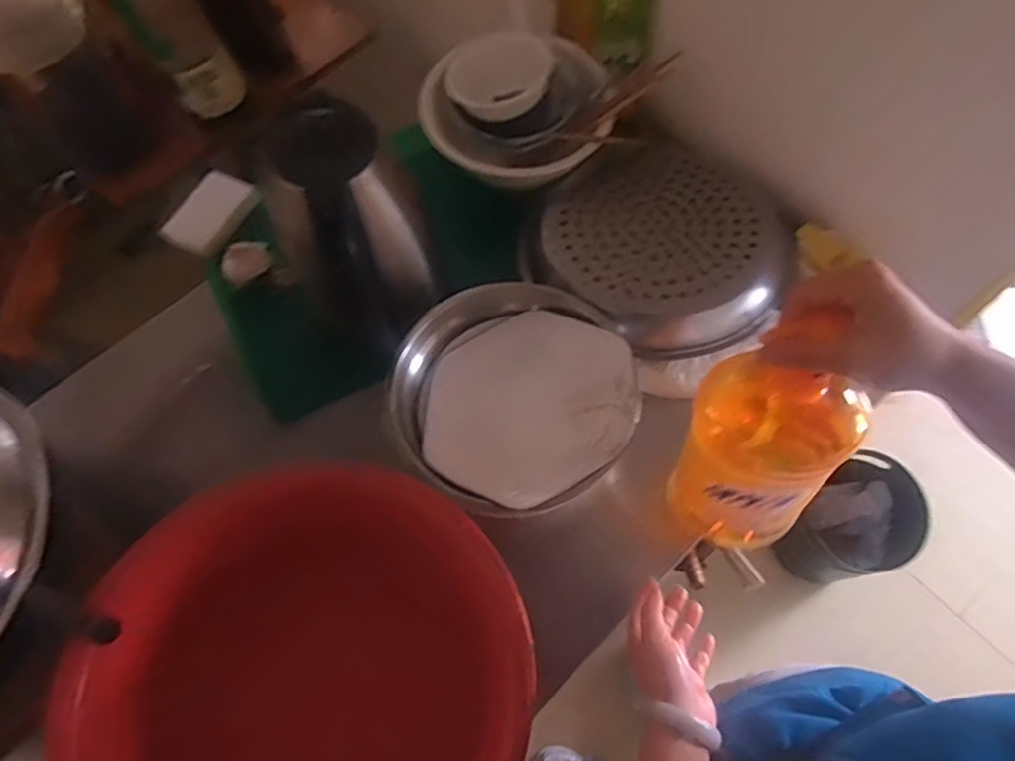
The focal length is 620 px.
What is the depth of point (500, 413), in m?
0.535
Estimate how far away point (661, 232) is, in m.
0.654
